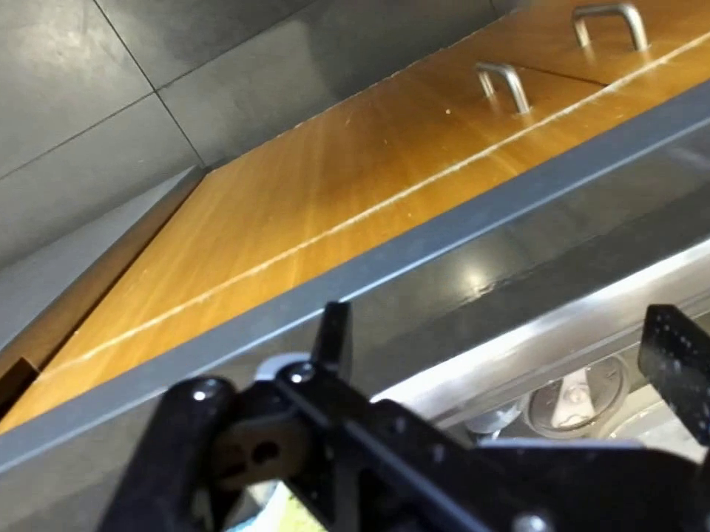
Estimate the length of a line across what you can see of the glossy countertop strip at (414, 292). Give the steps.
True size ≈ 5.6 cm
Opposite edges: (389, 242), (447, 358)
Size in the image = √((447 − 389)² + (358 − 242)²) = 130 px
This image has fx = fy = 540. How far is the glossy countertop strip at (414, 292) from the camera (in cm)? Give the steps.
Depth = focal length × true size ÷ size in the image = 540 × 5.6 ÷ 130 = 23.3 cm
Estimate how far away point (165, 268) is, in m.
0.52
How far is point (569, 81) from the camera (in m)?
0.41
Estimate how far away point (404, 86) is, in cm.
77.9
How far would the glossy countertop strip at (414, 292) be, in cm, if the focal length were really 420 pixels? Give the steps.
Depth = focal length × true size ÷ size in the image = 420 × 5.6 ÷ 130 = 18.1 cm
